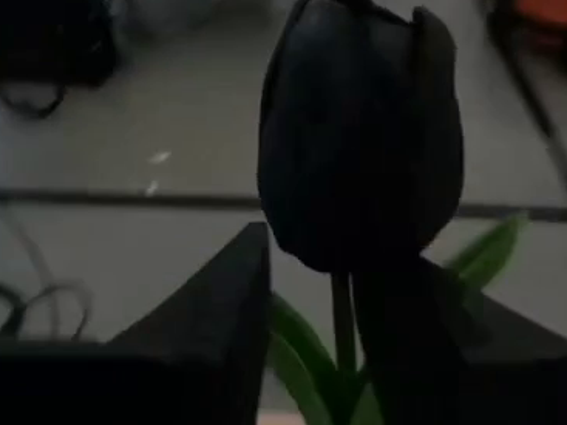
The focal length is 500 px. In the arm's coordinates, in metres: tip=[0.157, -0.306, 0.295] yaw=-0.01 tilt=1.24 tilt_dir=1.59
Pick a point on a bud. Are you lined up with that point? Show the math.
Bud: pixel (363, 141)
Spot straight below the gripper: (314, 242)
Offset right in the picture ≈ 0.008 m
Offset up in the picture ≈ -0.007 m (measured parallel to the ground, though from here the point appears above the landing spot)
Picture right, in the arm's axes = (cos(yaw), sin(yaw)) = (cos(-0.01), sin(-0.01)) = (1.000, -0.010)
Picture up, in the arm's axes = (-sin(yaw), cos(yaw)) = (0.010, 1.000)
Move = offset right × picture right + offset up × picture up = 0.008 × (1.000, -0.010) + (-0.007) × (0.010, 1.000) = (0.008, -0.007) m
Target = tip + move = (0.157, -0.306) + (0.008, -0.007) = (0.165, -0.313) m
Distance to move = √(0.008² + (-0.007)²) = 0.011 m
Lined up (within 0.02 m)? 0.011 < 0.02, so yes
